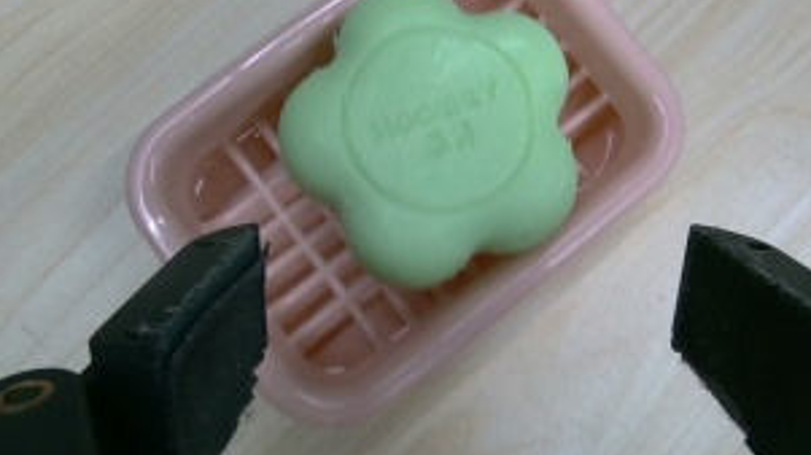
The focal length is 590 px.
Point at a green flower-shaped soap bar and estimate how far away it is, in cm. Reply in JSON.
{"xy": [427, 149], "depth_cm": 11.7}
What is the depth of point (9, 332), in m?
0.159
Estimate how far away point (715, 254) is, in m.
0.086
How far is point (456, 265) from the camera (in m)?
0.120
